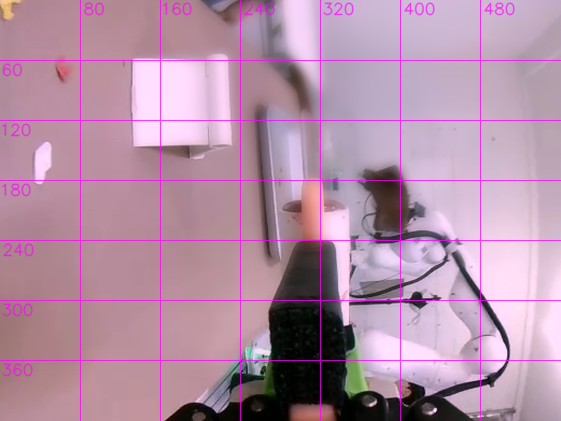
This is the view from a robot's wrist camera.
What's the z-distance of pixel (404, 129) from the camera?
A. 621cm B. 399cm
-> B.
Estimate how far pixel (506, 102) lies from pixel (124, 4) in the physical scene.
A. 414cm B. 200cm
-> A.
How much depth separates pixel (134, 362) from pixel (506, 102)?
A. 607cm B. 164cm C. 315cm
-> C.
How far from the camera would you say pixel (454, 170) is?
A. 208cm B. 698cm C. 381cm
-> C.
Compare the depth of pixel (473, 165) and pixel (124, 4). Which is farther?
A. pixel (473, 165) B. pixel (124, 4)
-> A.
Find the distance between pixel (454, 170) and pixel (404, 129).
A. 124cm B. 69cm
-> B.
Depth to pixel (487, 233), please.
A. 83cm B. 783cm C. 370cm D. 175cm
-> C.
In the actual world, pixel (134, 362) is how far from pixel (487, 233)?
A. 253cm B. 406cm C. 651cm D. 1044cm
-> B.
